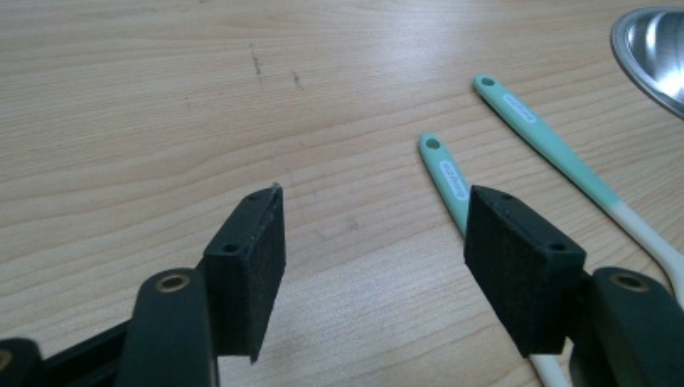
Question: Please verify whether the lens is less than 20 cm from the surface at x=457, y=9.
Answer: no

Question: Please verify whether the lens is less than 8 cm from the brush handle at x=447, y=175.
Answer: no

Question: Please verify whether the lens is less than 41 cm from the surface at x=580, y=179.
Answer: yes

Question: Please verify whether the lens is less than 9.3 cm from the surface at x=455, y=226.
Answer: no

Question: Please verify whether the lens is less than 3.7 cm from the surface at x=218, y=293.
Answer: no

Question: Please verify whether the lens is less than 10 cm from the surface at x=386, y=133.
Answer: no

